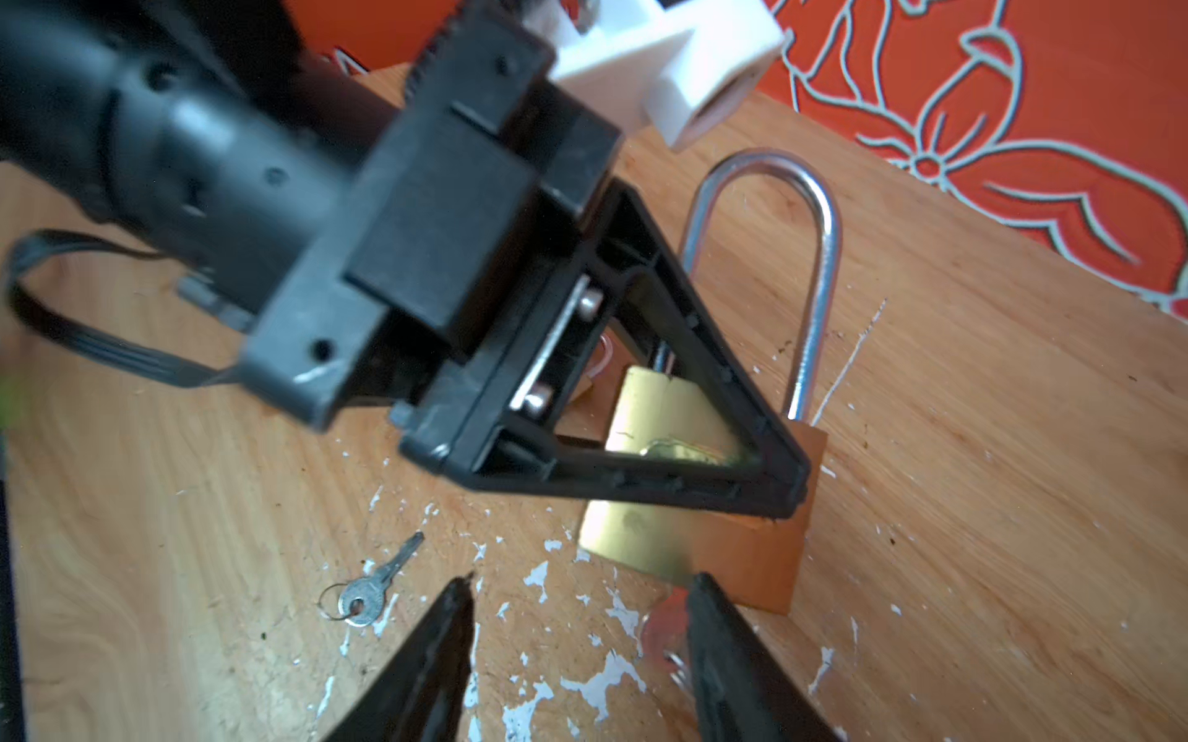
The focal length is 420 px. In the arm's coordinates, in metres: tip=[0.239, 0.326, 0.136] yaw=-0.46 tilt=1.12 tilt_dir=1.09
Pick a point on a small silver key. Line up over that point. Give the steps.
Small silver key: at (370, 588)
Where the gripper would land: (562, 646)
Offset right in the image: about -0.092 m
Offset up in the image: about 0.023 m
Image right, in the arm's axes = (cos(yaw), sin(yaw)) = (cos(-0.46), sin(-0.46)) = (0.896, -0.444)
Image up, in the arm's axes = (-sin(yaw), cos(yaw)) = (0.444, 0.896)
Move = offset right * image right + offset up * image up = -0.092 * (0.896, -0.444) + 0.023 * (0.444, 0.896) = (-0.072, 0.061) m
Goal = tip + move = (0.239, 0.326) + (-0.072, 0.061) = (0.167, 0.387) m
Length of the move = sqrt((-0.072)^2 + 0.061^2) = 0.094 m
Lined up already (within 0.02 m)? 0.094 >= 0.02, so no
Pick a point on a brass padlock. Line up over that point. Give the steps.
Brass padlock: at (642, 540)
Where the gripper would land: (562, 646)
Offset right in the image: about 0.016 m
Offset up in the image: about 0.011 m
Image right, in the arm's axes = (cos(yaw), sin(yaw)) = (cos(-0.46), sin(-0.46)) = (0.896, -0.444)
Image up, in the arm's axes = (-sin(yaw), cos(yaw)) = (0.444, 0.896)
Move = offset right * image right + offset up * image up = 0.016 * (0.896, -0.444) + 0.011 * (0.444, 0.896) = (0.019, 0.003) m
Goal = tip + move = (0.239, 0.326) + (0.019, 0.003) = (0.258, 0.329) m
Length of the move = sqrt(0.019^2 + 0.003^2) = 0.019 m
Lined up already (within 0.02 m)? 0.019 < 0.02, so yes
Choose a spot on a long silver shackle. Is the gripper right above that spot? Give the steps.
Long silver shackle: at (827, 259)
Where the gripper would land: (562, 646)
Offset right in the image: about 0.073 m
Offset up in the image: about 0.078 m
Image right, in the arm's axes = (cos(yaw), sin(yaw)) = (cos(-0.46), sin(-0.46)) = (0.896, -0.444)
Image up, in the arm's axes = (-sin(yaw), cos(yaw)) = (0.444, 0.896)
Move = offset right * image right + offset up * image up = 0.073 * (0.896, -0.444) + 0.078 * (0.444, 0.896) = (0.100, 0.037) m
Goal = tip + move = (0.239, 0.326) + (0.100, 0.037) = (0.339, 0.363) m
Length of the move = sqrt(0.100^2 + 0.037^2) = 0.107 m
Lined up (within 0.02 m)? 0.107 >= 0.02, so no
